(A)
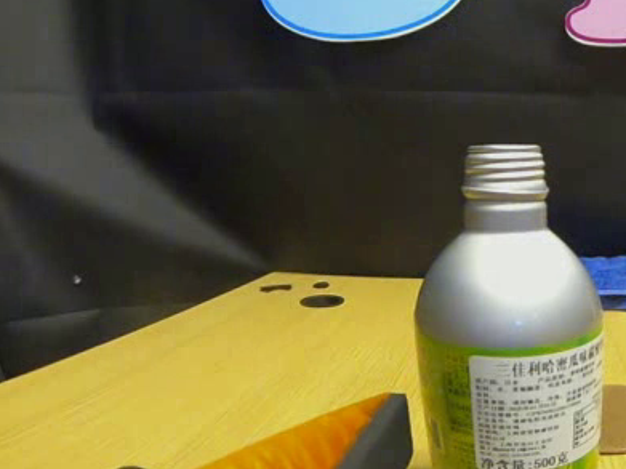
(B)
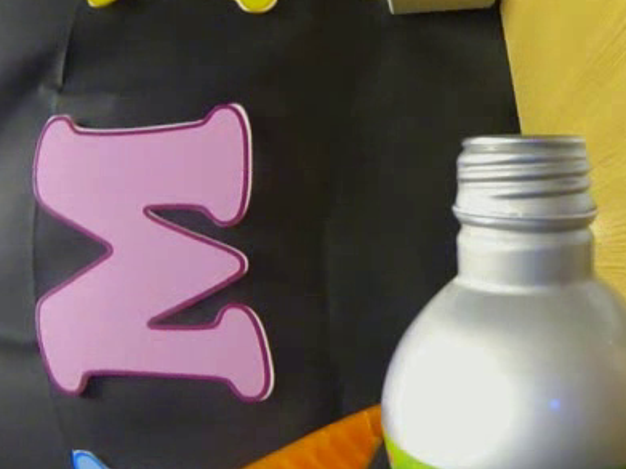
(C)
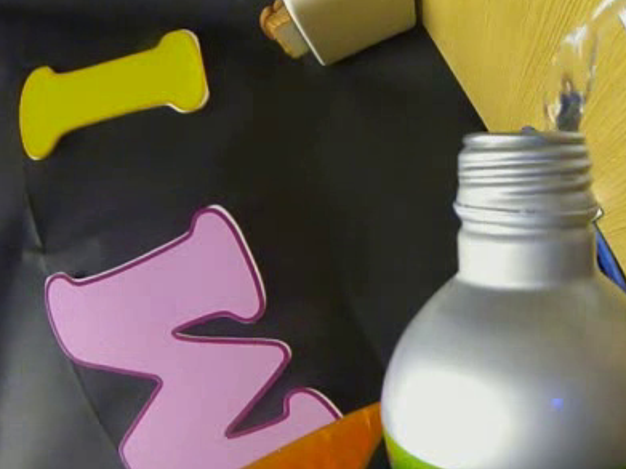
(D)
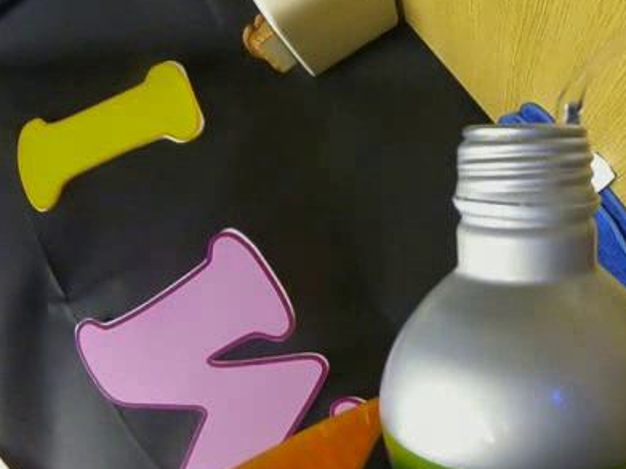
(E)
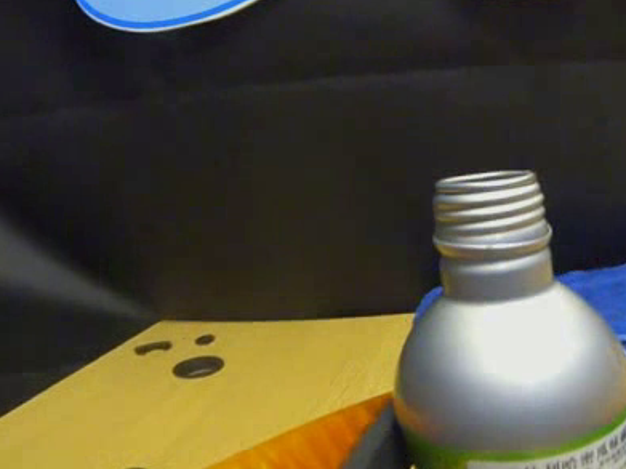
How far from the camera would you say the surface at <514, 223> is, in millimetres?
99 mm
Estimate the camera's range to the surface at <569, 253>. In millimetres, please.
463 mm
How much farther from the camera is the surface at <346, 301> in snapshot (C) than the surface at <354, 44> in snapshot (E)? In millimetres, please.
110 mm
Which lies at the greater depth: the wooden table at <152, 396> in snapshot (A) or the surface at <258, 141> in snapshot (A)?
the surface at <258, 141> in snapshot (A)
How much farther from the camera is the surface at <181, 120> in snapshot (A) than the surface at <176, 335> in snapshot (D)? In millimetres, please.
97 mm
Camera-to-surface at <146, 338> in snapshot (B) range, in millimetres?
524 mm
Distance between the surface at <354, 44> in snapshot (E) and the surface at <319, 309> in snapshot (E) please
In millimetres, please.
303 mm
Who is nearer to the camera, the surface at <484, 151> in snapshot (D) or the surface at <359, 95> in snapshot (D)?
the surface at <484, 151> in snapshot (D)
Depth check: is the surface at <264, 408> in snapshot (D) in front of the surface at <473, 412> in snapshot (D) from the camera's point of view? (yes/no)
no
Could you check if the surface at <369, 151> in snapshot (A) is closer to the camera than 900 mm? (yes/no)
yes
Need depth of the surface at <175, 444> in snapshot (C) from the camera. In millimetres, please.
507 mm
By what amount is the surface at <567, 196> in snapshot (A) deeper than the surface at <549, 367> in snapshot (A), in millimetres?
396 mm
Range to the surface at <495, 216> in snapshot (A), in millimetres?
147 mm
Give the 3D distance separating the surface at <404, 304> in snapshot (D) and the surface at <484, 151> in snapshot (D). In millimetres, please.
457 mm
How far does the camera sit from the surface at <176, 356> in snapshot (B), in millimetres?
518 mm
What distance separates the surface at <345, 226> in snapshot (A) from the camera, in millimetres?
632 mm
